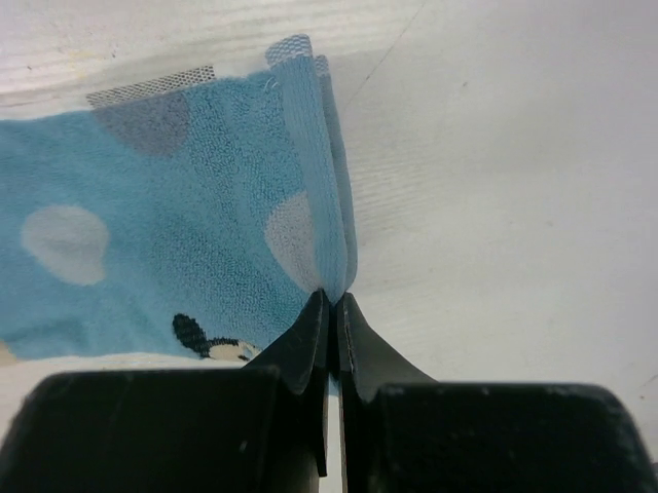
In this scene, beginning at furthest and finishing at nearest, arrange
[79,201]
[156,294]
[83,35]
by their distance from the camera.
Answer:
1. [156,294]
2. [79,201]
3. [83,35]

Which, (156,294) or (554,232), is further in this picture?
(554,232)

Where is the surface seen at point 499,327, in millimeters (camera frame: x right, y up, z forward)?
(104, -48, 260)

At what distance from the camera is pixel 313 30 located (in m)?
0.175

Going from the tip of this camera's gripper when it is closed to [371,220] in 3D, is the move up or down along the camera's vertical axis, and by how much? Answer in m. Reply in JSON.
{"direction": "up", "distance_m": 0.035}

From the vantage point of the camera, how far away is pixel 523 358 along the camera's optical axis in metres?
0.274

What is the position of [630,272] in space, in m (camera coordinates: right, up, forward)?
(0.188, -0.013, 0.256)

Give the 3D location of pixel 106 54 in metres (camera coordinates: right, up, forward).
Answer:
(-0.098, 0.084, 0.169)

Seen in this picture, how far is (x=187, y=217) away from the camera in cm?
19.4

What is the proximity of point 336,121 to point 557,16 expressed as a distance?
4.49 inches

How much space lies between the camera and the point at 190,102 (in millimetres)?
178

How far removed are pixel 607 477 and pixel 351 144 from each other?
0.184m

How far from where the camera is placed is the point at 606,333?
0.902 feet

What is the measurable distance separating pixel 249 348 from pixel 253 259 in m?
0.052

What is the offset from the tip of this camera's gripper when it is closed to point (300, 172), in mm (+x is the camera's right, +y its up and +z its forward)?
(-15, 55, 36)

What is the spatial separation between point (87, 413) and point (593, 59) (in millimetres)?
245

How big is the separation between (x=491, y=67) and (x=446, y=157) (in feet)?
0.153

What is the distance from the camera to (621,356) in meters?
0.287

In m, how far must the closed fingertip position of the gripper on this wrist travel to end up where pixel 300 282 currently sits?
0.053

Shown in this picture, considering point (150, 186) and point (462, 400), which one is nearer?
point (462, 400)

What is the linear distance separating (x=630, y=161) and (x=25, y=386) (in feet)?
1.205

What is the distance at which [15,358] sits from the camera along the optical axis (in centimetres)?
22.0

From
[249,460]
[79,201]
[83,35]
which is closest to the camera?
[249,460]

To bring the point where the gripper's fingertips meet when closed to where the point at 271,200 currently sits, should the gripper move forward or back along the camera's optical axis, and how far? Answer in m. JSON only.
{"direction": "forward", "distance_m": 0.039}

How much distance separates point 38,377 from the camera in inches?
9.02

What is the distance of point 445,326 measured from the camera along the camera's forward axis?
0.253 metres
